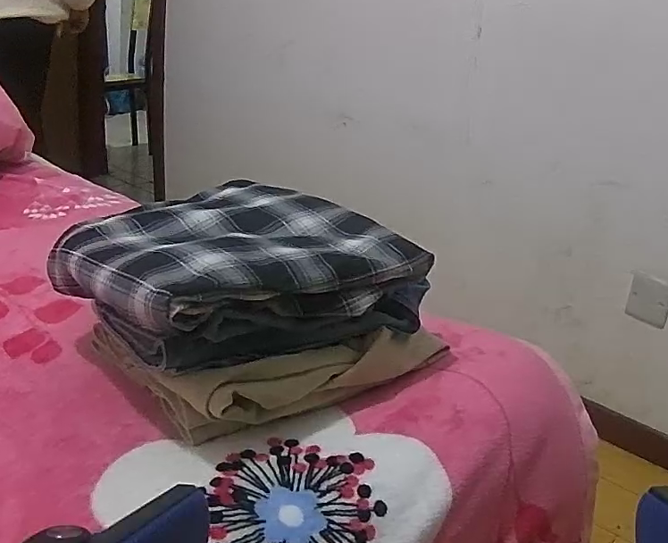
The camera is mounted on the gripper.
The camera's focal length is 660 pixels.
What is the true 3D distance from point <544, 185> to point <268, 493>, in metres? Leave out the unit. 0.98
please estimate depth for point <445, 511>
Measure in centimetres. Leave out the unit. 43
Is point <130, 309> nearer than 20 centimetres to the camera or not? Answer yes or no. No
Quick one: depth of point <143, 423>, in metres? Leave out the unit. 0.47
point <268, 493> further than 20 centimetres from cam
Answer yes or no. Yes
